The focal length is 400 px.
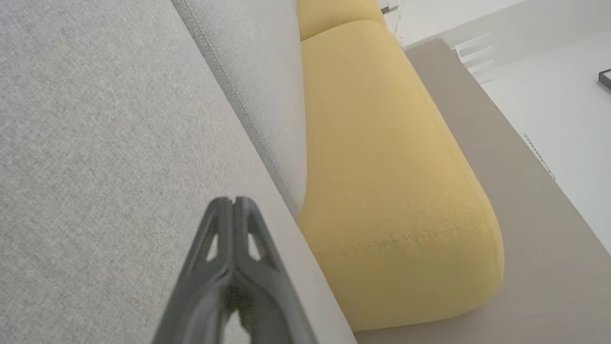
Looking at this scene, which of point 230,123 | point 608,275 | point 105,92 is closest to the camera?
point 105,92

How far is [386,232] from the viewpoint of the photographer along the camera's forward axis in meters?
0.785

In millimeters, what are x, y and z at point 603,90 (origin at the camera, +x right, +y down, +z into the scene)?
(1127, -312, 1703)

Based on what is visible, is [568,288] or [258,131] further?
[568,288]

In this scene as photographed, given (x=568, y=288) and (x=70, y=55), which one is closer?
(x=70, y=55)

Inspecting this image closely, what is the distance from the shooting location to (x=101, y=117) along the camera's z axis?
0.203 metres

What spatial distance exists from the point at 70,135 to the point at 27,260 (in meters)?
0.066

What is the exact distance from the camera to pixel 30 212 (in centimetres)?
14.5

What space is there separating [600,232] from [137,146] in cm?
141.6

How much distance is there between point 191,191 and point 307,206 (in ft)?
2.025

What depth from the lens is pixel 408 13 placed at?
2.205 meters

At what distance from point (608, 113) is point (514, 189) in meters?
0.743

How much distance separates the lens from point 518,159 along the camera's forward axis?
4.046 ft

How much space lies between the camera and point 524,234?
3.423ft

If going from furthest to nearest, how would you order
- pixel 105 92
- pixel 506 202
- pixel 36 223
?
pixel 506 202
pixel 105 92
pixel 36 223

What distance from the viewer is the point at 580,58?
1.886 m

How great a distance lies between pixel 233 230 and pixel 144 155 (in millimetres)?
167

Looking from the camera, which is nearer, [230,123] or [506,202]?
[230,123]

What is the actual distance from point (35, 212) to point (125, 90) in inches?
4.26

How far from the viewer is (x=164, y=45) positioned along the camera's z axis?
0.314 metres

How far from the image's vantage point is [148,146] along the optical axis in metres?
0.237

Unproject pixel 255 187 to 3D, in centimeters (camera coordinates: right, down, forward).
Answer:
(-5.3, 1.7, 41.4)

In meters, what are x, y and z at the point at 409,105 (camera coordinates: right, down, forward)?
(0.258, -0.168, 1.069)
